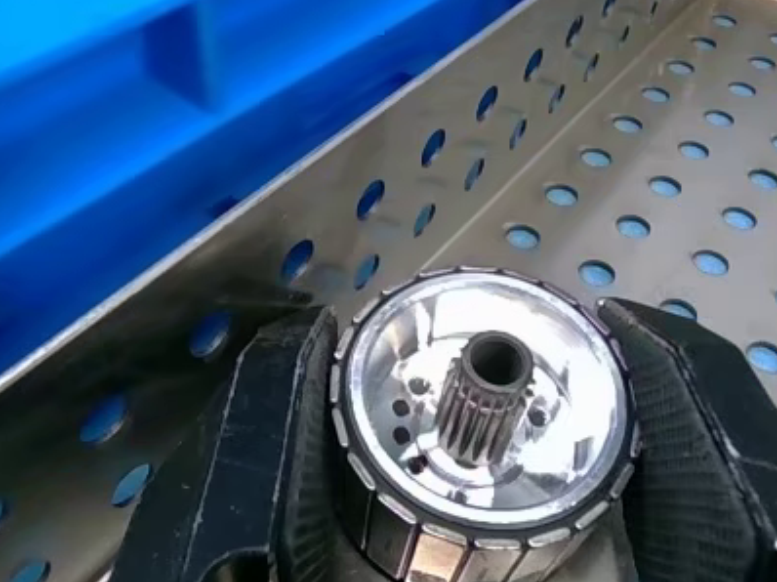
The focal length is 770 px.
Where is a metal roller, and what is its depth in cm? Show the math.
Pixel: (477, 424)
Endpoints: (338, 441), (634, 423)
Apparent span = √((634 - 338)² + (441 - 423)²) = 297 px
Actual span ≈ 3.3 cm
Depth = focal length × actual span / apparent span = 770 × 3.3 / 297 = 8.6 cm
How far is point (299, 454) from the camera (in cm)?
7.0
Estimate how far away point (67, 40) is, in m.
0.08
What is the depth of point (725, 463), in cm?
6.6
